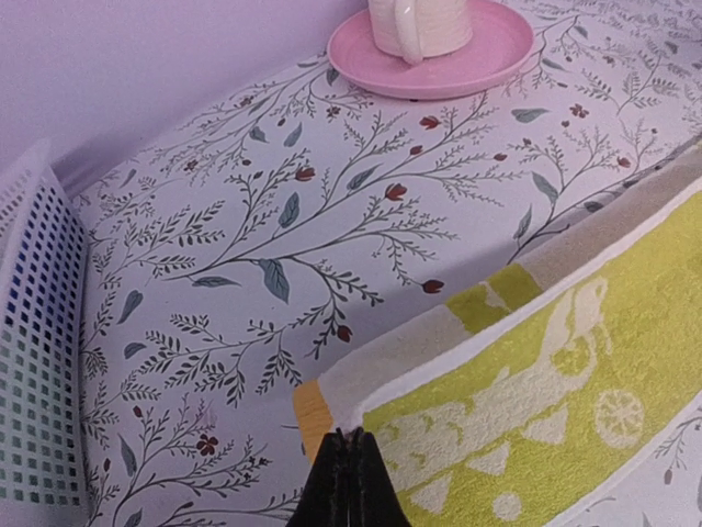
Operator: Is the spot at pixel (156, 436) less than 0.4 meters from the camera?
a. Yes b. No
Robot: a.
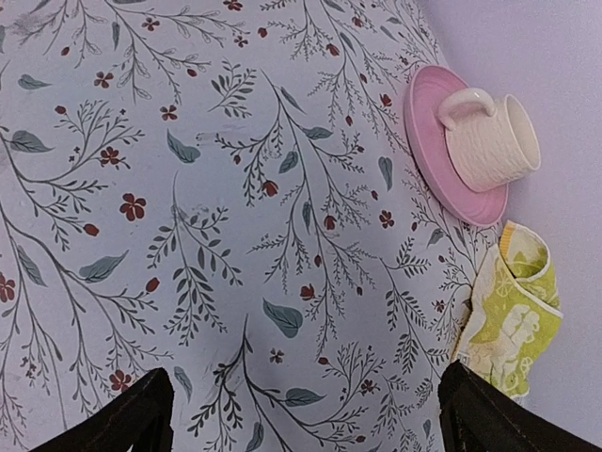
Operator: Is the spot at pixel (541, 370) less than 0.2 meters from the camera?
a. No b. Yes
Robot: a.
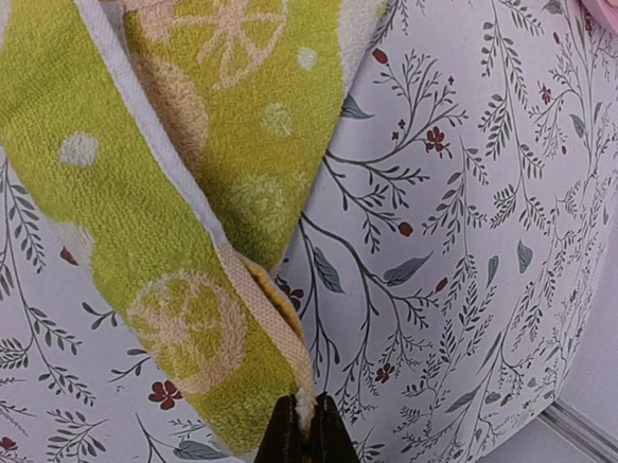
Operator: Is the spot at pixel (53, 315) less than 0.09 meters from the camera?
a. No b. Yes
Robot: a.
